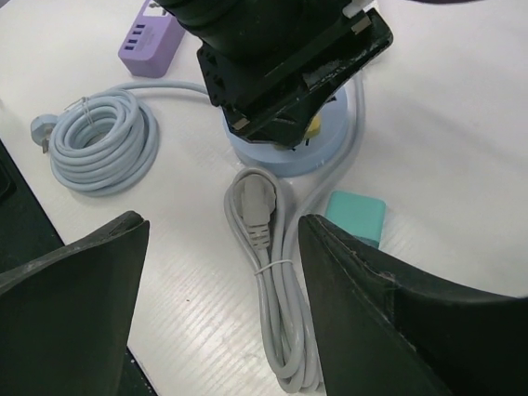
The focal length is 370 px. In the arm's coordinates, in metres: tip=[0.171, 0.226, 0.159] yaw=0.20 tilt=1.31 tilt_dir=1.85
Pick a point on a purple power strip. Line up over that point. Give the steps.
Purple power strip: at (152, 40)
Where the gripper would land: (276, 270)
Gap right in the image ≈ -0.121 m
Gap up in the image ≈ 0.248 m
Image right, in the arm's axes = (cos(yaw), sin(yaw)) = (cos(0.20), sin(0.20)) = (0.980, 0.199)
Image up, in the arm's axes = (-sin(yaw), cos(yaw)) = (-0.199, 0.980)
Move = gap right × image right + gap up × image up = -0.121 × (0.980, 0.199) + 0.248 × (-0.199, 0.980) = (-0.168, 0.219) m
New position = tip + move = (0.171, 0.226) + (-0.168, 0.219) = (0.003, 0.445) m
Length of the move = √((-0.168)² + 0.219²) = 0.276 m
Already lined up (within 0.02 m)? 0.276 ≥ 0.02, so no
